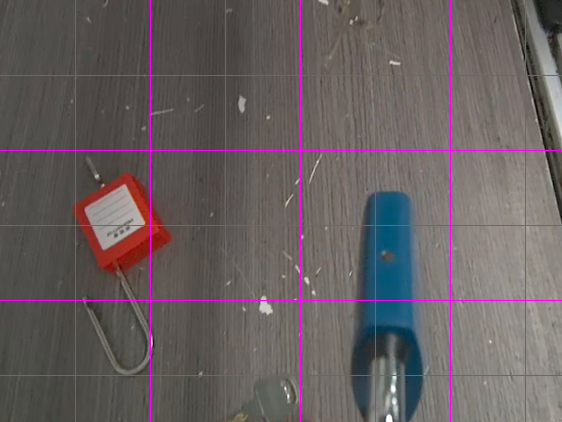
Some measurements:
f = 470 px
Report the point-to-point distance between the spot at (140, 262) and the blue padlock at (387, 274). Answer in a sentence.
The distance of the spot at (140, 262) from the blue padlock at (387, 274) is about 255 mm.
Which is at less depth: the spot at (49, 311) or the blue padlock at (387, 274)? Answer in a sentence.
Between the spot at (49, 311) and the blue padlock at (387, 274), the lens is nearest to the blue padlock at (387, 274).
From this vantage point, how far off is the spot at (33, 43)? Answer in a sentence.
Looking through the camera, the spot at (33, 43) is about 401 mm away.
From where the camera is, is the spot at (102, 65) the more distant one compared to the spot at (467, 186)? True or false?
true
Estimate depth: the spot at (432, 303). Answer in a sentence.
The estimated depth of the spot at (432, 303) from the camera is 273 mm.
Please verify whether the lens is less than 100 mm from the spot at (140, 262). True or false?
false
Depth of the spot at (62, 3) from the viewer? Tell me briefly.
The scene depth at the spot at (62, 3) is 409 mm.
